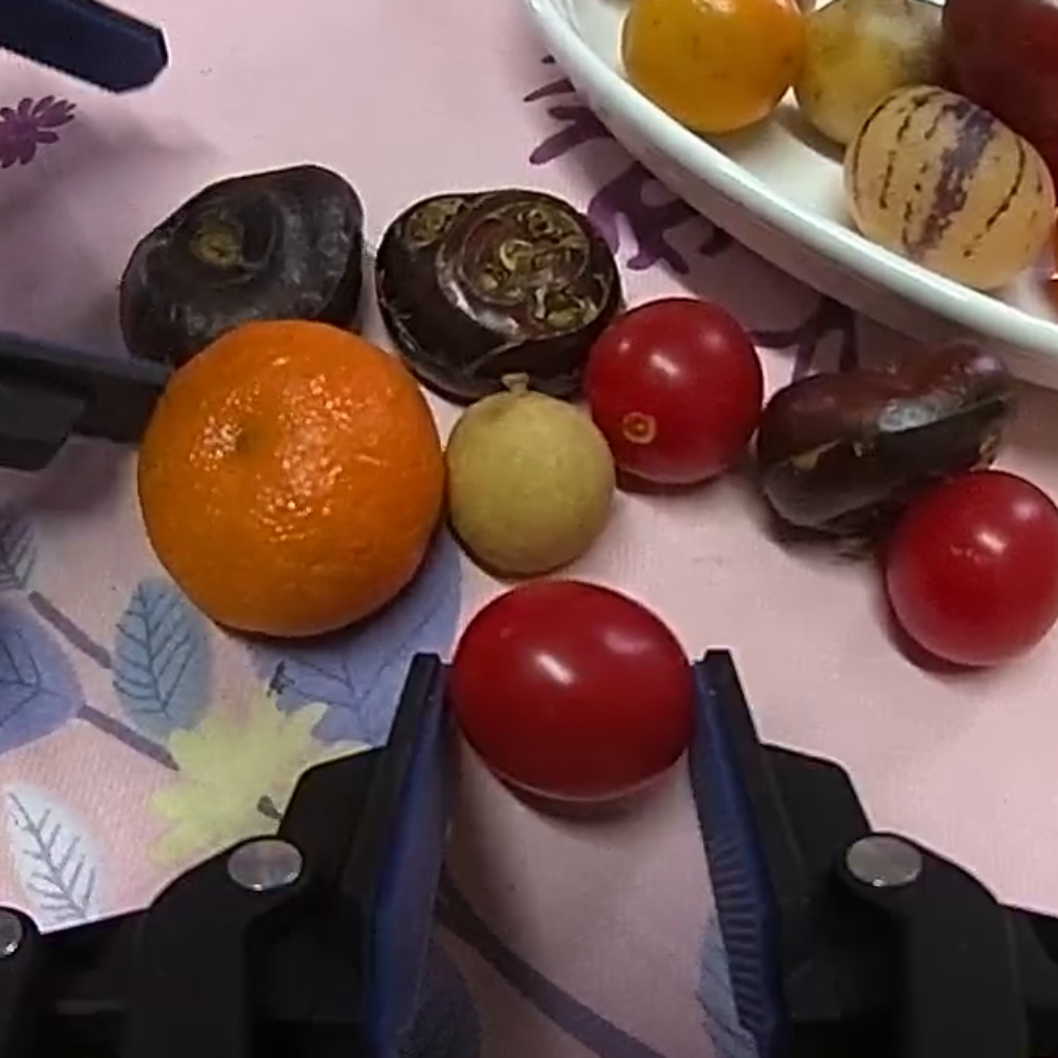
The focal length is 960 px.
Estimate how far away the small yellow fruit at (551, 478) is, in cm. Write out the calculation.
Real size ≈ 2.4 cm
Edges: (449, 485), (612, 475)
Apparent size = √((612 − 449)² + (485 − 475)²) = 163 px
Distance = focal length × real size / apparent size = 960 × 2.4 / 163 = 14.1 cm
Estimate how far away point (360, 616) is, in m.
0.13
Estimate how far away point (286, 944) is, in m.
0.07
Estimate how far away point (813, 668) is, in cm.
14.5
